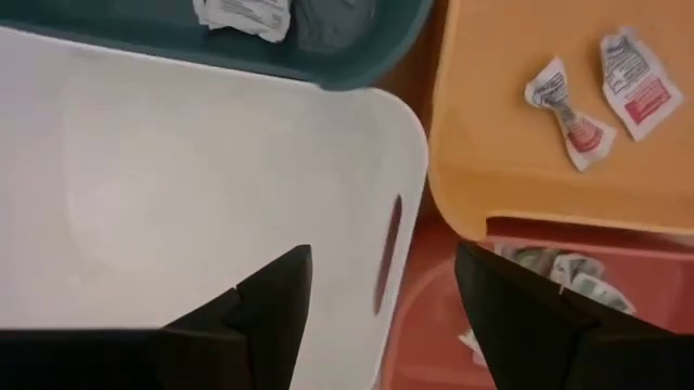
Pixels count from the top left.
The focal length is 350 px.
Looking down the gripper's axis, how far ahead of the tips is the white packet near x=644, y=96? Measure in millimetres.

about 107mm

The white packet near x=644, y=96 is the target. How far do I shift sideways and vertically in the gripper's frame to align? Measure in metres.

right by 0.156m, then up by 0.040m

